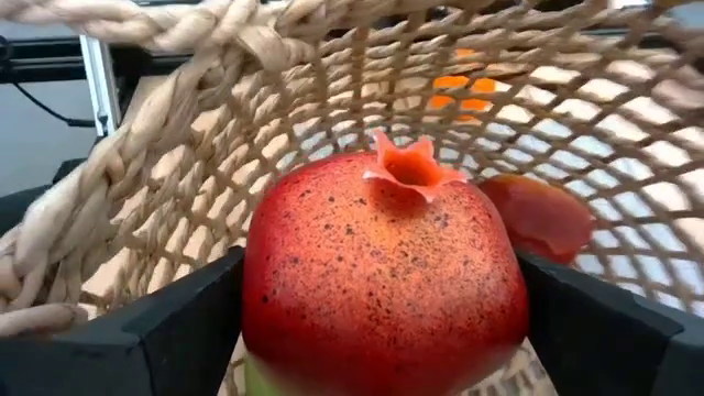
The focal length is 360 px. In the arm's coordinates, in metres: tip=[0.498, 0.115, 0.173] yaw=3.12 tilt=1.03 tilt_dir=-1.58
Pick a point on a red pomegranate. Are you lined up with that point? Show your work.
Red pomegranate: pixel (384, 276)
Going straight down, the gripper lands at: (383, 260)
Error right in the picture ≈ -0.003 m
Error up in the picture ≈ -0.018 m
Picture right, in the arm's axes = (cos(yaw), sin(yaw)) = (cos(3.12), sin(3.12)) = (-1.000, 0.022)
Picture up, in the arm's axes = (-sin(yaw), cos(yaw)) = (-0.022, -1.000)
Move = error right * picture right + error up * picture up = -0.003 * (-1.000, 0.022) + (-0.018) * (-0.022, -1.000) = (0.003, 0.018) m
Goal = tip + move = (0.498, 0.115) + (0.003, 0.018) = (0.501, 0.133) m
Length of the move = sqrt(0.003^2 + 0.018^2) = 0.018 m
Lined up (within 0.02 m)? 0.018 < 0.02, so yes
